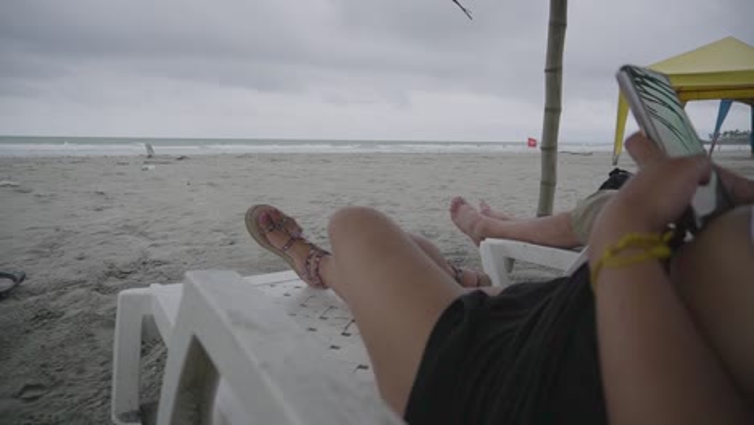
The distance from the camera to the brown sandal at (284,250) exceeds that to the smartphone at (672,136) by 47.9 cm.
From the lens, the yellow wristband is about 36.6 cm away.
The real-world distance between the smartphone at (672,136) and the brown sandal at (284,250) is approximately 67.0 cm.
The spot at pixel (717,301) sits 39.2 cm from the camera.
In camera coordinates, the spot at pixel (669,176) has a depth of 38.1 cm.
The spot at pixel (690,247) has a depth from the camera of 41.1 cm.
